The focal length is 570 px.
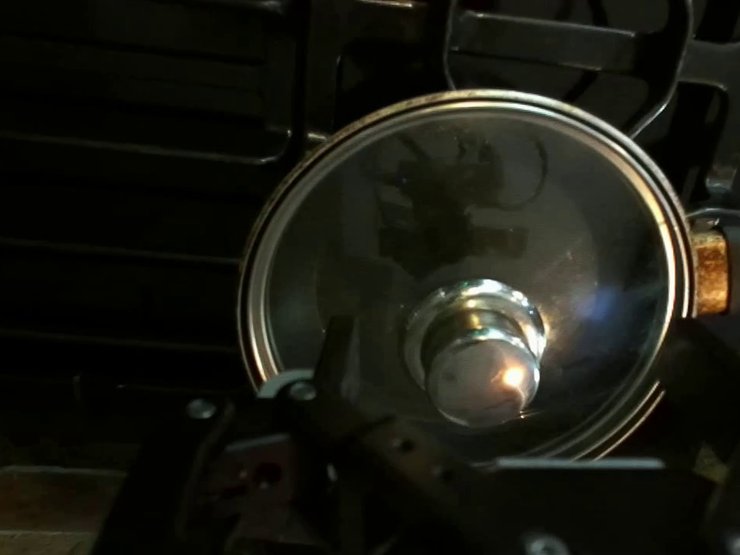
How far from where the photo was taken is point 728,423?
0.124 m

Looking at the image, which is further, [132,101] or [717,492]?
[132,101]

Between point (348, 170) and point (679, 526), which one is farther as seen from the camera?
point (348, 170)

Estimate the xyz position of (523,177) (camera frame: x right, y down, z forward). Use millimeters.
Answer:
(64, -42, 235)

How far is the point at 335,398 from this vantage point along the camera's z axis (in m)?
0.116

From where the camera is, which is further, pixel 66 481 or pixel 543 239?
pixel 66 481

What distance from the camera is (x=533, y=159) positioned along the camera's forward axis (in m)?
0.228

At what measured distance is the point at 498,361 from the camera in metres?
0.204

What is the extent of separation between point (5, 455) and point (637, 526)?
43.9 cm

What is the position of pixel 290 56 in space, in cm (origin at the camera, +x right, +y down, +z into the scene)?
(-3.7, -10.3, 26.6)

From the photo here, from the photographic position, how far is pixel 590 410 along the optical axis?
27.2 cm

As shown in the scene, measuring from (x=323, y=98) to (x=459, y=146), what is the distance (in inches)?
3.16

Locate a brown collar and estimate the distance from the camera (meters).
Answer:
(711, 274), 0.236 meters

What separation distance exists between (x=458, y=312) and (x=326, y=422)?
0.121m

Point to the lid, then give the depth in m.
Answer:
[459, 240], 0.250 m

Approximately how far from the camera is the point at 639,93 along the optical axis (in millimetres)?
271

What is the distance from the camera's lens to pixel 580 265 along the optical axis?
0.253 m

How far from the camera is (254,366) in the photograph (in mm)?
252

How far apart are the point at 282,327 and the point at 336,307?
0.026m
